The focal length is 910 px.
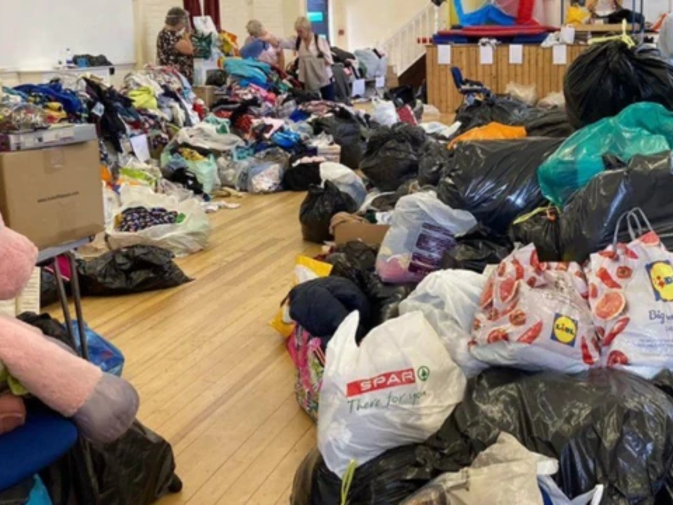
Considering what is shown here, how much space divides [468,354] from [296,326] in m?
1.13

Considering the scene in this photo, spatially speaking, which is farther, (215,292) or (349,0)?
(349,0)

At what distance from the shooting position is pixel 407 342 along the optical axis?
2164mm

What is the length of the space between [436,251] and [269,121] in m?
4.83

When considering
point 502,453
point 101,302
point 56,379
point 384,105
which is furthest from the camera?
point 384,105

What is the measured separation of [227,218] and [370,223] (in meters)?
1.85

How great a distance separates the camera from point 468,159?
129 inches

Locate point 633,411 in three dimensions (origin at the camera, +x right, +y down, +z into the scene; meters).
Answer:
(0.63, 0.34, 1.91)

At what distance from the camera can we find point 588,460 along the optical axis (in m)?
1.87

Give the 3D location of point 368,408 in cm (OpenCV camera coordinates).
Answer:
(7, 35, 204)

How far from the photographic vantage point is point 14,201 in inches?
96.6

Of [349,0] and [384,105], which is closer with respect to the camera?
[384,105]

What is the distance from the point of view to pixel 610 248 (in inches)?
87.4

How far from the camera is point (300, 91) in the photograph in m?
9.65

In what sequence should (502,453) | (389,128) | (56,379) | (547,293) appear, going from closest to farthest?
1. (56,379)
2. (502,453)
3. (547,293)
4. (389,128)

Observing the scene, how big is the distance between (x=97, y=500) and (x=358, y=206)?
3.47 m

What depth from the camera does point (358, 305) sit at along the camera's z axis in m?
3.02

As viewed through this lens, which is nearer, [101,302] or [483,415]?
[483,415]

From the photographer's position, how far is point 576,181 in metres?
2.87

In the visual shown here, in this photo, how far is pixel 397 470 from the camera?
6.57 ft

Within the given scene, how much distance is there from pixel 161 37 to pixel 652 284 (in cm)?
715

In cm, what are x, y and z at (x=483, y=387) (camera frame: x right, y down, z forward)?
(34, 31, 210)

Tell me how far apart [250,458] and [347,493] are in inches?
25.6
